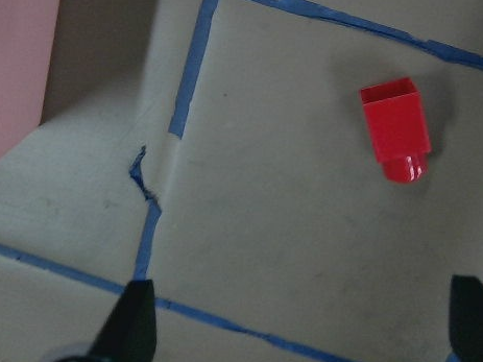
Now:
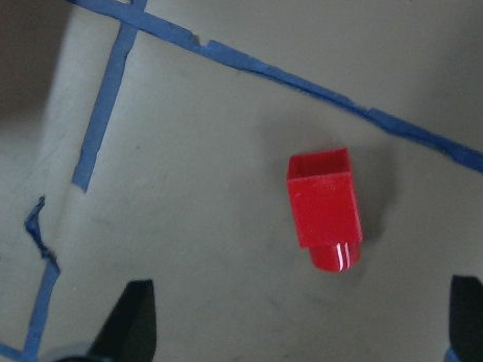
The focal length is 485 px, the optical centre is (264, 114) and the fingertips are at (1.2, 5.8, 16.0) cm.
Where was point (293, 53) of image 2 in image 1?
out of view
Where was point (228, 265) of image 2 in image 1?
[309, 191]
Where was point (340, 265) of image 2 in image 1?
[411, 176]
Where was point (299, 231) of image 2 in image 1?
[376, 147]
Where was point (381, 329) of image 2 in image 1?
[447, 234]
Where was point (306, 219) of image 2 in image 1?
[381, 136]
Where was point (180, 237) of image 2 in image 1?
[266, 170]
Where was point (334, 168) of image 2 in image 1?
[403, 91]
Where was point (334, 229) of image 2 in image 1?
[406, 143]
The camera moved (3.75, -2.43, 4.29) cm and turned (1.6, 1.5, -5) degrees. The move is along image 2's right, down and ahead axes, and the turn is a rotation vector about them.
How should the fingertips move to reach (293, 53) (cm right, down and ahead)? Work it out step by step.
In image 1: out of view, so can't triangulate
Estimated depth ~ 24.2 cm
Right of the camera = (x - centre x) * depth / focal length = (293 - 264) * 24.2 / 485 = 1.4 cm
Down from the camera = (y - centre y) * depth / focal length = (53 - 114) * 24.2 / 485 = -3.0 cm
From the fingertips = (right, down, depth) - fingertips = (1.4, -3.0, 24.2) - (1.2, 5.8, 16.0) = (0.2, -8.8, 8.2) cm
If I closed now, would that point be between the fingertips? no
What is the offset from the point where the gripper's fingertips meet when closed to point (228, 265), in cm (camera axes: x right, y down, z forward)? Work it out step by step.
In image 1: (309, 191)
Lens distortion: small
Corrected for the turn = (309, 191) rotated by (-1.6, -1.5, 5) degrees = (289, 208)
Disparity in x = 289 - 228 = 61 px
Pixels from centre = 289 - 264 = 25 px
Depth = (focal length * move right - pixels from centre * move ahead) / disparity = (485 * 3.75 - 25 * 4.29) / 61 = (1818.75 - 107.25) / 61 = 1711.5 / 61 = 28.1 cm
Right of the camera = (x - centre x) * depth / focal length = (228 - 264) * 28.1 / 485 = -2.1 cm
Down from the camera = (y - centre y) * depth / focal length = (265 - 114) * 28.1 / 485 = 8.7 cm
From the fingertips = (right, down, depth) - fingertips = (-2.1, 8.7, 28.1) - (1.2, 5.8, 16.0) = (-3.3, 2.9, 12.1) cm
If I closed now, would that point be between the fingertips? no
